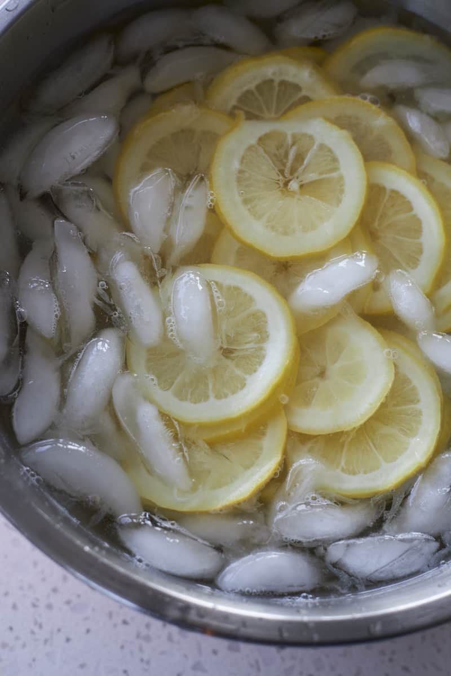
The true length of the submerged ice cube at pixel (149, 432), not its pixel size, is 4.5cm.
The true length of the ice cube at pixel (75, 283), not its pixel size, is 4.4cm.
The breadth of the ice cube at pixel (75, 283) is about 1.5cm.
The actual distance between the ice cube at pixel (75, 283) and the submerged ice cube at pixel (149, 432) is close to 6.0cm.
